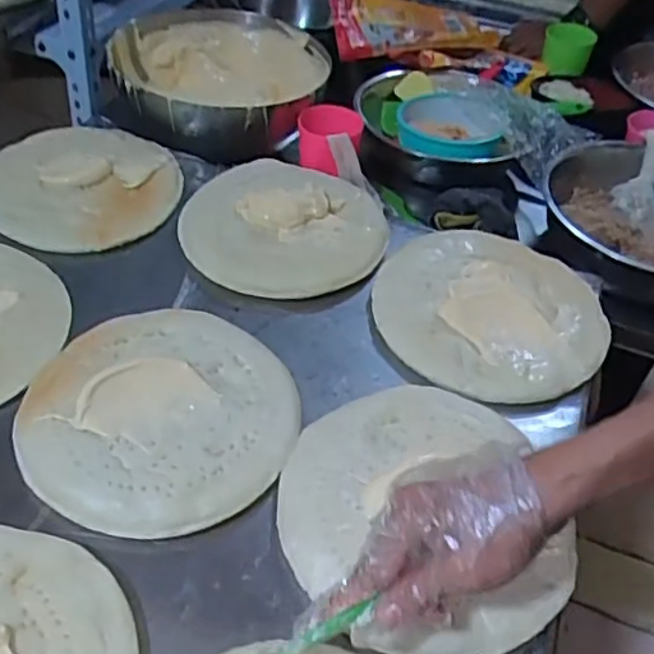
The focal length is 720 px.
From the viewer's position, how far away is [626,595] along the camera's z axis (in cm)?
130.8

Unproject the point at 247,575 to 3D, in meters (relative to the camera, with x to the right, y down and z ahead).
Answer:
(-0.052, 0.161, 0.473)

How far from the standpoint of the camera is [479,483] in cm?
38.5

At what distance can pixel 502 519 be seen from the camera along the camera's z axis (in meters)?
0.368

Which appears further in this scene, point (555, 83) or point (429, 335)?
point (555, 83)

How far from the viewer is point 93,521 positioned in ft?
1.584

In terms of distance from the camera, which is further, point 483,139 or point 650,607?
point 650,607

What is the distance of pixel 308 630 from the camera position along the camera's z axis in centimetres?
39.6

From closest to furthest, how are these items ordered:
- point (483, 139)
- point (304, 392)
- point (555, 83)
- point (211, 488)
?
point (211, 488)
point (304, 392)
point (483, 139)
point (555, 83)

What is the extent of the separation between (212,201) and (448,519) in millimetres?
452

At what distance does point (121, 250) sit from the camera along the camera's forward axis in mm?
699

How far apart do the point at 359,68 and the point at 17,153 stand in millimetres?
546

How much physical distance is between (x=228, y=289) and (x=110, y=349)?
0.130 m

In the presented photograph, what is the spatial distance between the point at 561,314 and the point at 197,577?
0.385 m

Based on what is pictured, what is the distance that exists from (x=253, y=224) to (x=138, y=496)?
1.031ft

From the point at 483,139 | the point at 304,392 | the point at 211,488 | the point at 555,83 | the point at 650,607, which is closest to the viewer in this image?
the point at 211,488

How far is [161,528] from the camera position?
0.479 metres

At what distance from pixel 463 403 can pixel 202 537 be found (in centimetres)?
22.6

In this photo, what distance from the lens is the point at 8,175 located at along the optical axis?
2.375ft

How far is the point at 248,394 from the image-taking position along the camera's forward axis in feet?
1.852

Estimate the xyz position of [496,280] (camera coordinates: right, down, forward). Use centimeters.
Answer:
(15.8, -4.4, 67.5)

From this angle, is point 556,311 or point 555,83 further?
point 555,83

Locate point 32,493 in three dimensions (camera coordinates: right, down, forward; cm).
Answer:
(-20.1, 11.3, 49.3)
